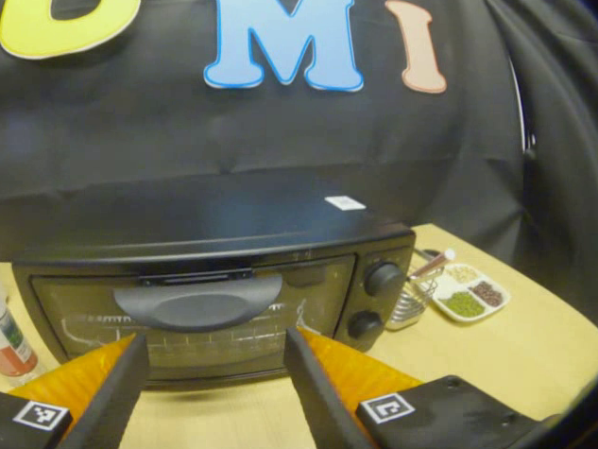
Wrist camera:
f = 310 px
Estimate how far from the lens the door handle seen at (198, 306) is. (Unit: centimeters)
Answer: 18.7
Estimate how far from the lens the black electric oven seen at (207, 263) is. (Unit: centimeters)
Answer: 20.3
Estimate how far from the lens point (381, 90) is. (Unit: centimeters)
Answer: 66.1
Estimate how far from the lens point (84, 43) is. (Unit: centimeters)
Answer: 35.0
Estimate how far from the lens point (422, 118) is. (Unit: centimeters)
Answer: 74.4
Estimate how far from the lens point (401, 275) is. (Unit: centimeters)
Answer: 27.0
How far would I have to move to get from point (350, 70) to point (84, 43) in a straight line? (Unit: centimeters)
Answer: 57.2
